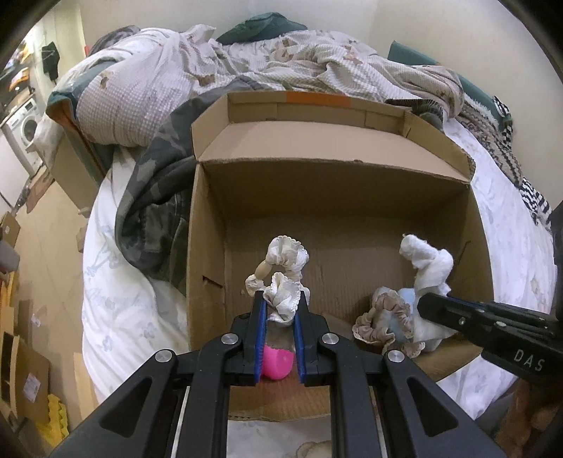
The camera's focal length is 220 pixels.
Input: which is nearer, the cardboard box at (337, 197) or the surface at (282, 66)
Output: the cardboard box at (337, 197)
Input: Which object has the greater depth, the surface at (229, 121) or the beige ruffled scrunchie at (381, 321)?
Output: the surface at (229, 121)
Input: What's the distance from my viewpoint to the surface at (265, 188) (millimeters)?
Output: 188 millimeters
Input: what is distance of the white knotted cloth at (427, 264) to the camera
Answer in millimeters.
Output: 124 millimeters
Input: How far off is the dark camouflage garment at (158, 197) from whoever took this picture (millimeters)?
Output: 228 millimeters
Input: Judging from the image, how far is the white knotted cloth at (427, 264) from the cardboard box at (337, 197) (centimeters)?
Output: 11.3 centimeters
